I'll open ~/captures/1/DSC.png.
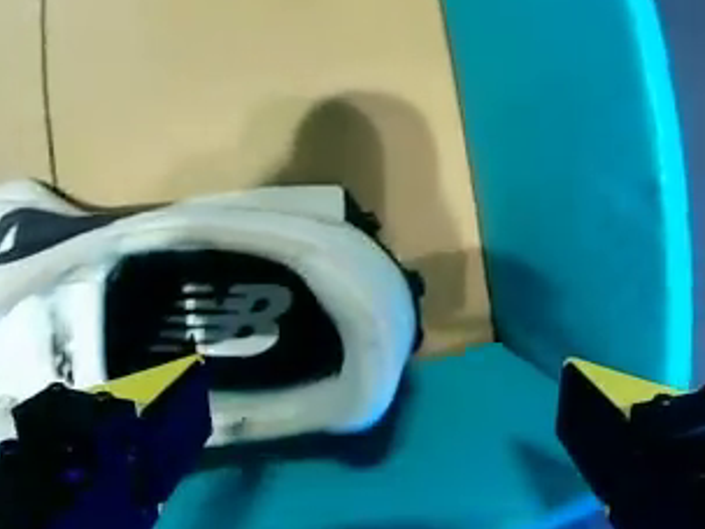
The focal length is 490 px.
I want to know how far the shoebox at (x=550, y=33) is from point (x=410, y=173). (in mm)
106 millimeters.
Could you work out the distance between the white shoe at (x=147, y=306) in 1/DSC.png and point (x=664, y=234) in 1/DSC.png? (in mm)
180 millimeters.
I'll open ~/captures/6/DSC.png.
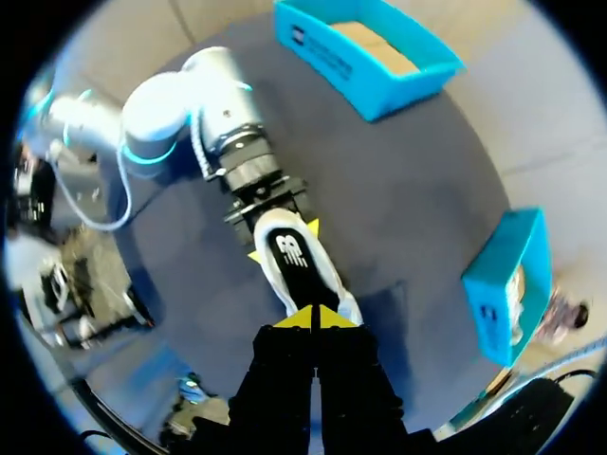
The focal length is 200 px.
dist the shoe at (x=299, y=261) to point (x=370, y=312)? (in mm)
179 millimeters.
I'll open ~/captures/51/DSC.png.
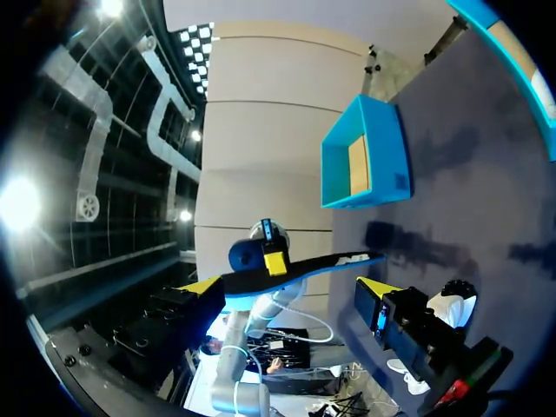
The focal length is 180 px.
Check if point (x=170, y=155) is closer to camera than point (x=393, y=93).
No.
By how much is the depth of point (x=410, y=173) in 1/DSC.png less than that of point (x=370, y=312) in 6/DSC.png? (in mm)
124 millimeters.
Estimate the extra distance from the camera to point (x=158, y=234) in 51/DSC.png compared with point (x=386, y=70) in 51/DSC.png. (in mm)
2840 millimeters.
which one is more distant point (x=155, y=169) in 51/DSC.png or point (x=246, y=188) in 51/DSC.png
Point (x=155, y=169) in 51/DSC.png.
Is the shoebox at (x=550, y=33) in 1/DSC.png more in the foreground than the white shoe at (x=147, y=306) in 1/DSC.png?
Yes.
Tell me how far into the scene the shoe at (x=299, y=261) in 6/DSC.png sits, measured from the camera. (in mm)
306 millimeters.
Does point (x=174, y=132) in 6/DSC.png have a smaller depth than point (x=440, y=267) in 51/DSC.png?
Yes.
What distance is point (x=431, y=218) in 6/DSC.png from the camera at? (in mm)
370 millimeters.
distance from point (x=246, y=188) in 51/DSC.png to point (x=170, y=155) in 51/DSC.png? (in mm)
3883 millimeters.
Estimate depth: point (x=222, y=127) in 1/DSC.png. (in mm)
218 millimeters.
